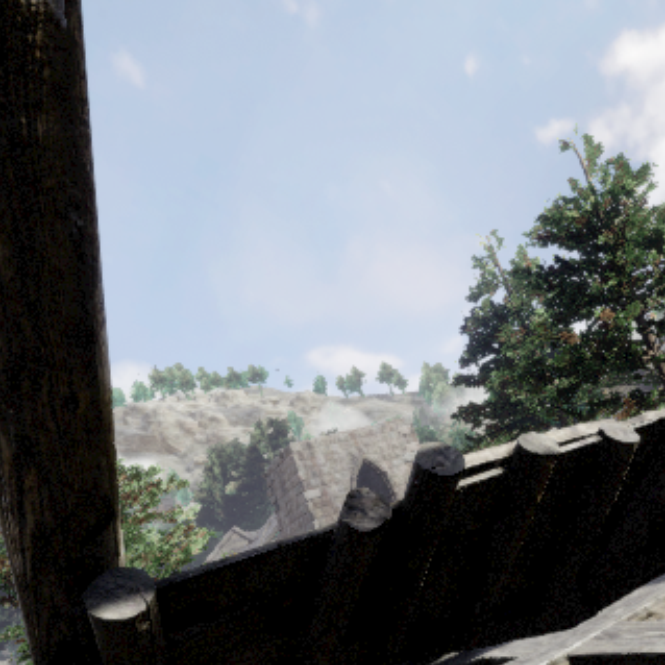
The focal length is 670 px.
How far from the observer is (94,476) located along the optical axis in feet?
9.39

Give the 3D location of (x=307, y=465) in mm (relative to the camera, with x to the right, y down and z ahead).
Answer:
(-887, 5793, 27731)

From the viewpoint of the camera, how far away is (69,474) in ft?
9.08

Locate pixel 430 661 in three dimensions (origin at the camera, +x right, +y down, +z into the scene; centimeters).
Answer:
(72, 244, 453)

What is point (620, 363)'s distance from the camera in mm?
11205

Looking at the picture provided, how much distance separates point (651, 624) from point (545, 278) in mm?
9676

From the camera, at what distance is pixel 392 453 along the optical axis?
2923 centimetres

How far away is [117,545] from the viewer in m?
3.19

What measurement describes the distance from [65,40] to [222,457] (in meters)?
66.3

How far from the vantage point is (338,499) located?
27.5 metres

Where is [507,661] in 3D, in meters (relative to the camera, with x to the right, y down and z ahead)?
(0.97, 1.85, 3.37)

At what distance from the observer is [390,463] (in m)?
29.0

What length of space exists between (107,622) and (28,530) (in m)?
0.50

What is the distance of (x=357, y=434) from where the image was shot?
29.1m

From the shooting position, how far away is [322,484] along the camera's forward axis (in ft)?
90.4
